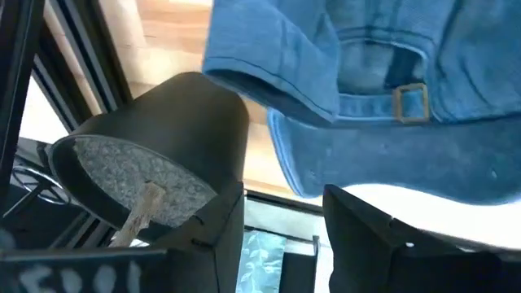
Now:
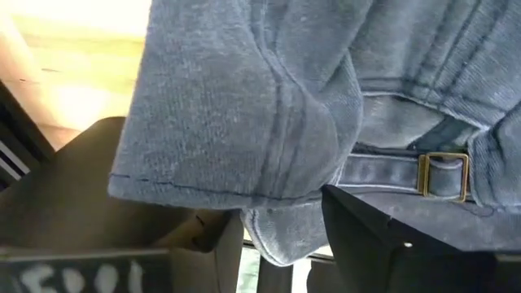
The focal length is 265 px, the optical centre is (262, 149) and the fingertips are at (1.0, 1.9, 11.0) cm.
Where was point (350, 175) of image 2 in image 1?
[344, 110]
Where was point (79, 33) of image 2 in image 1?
[175, 7]
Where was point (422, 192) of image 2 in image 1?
[398, 119]
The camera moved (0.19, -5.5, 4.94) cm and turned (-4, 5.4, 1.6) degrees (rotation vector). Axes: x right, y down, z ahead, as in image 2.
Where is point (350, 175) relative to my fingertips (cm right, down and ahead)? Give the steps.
Match in image 1: (344, 110)
Lens distortion: small
Without the rotation = (344, 110) rotated by (4, -5.4, -1.6) degrees = (317, 90)
Disparity in y = 90 − 175 = -85 px
Pixels from centre = 90 − 149 = -59 px
Depth = (focal length × move down − pixels from centre × move ahead) / disparity = (265 × (-5.5) − (-59) × 4.94) / (-85) = (-1457.5 − (-291.46)) / (-85) = -1166.04 / (-85) = 13.7 cm
Right of the camera = (x − centre x) × depth / focal length = (350 − 262) × 13.7 / 265 = 4.5 cm
Down from the camera = (y − centre y) × depth / focal length = (175 − 149) × 13.7 / 265 = 1.3 cm
Offset = (right, down, depth) − fingertips = (4.5, 1.3, 13.7) − (1.0, 1.9, 11.0) = (3.5, -0.6, 2.7) cm
Would the fingertips close on that exact spot? no
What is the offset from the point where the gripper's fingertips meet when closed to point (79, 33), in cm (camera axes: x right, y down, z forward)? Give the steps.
Match in image 1: (175, 7)
Lens distortion: small
Without the rotation = (175, 7) rotated by (4, -5.4, -1.6) degrees = (137, -21)
Disparity in x = 137 − 79 = 58 px
Pixels from centre = 137 − 262 = -125 px
Depth = (focal length × move right − pixels from centre × move ahead) / disparity = (265 × 0.19 − (-125) × 4.94) / 58 = (50.35 − (-617.5)) / 58 = 667.85 / 58 = 11.5 cm
Right of the camera ≈ -8.1 cm
Down from the camera ≈ -5.1 cm
Offset = (right, down, depth) − fingertips = (-8.1, -5.1, 11.5) − (1.0, 1.9, 11.0) = (-9.1, -7.0, 0.5) cm
Would the fingertips close on that exact spot? no
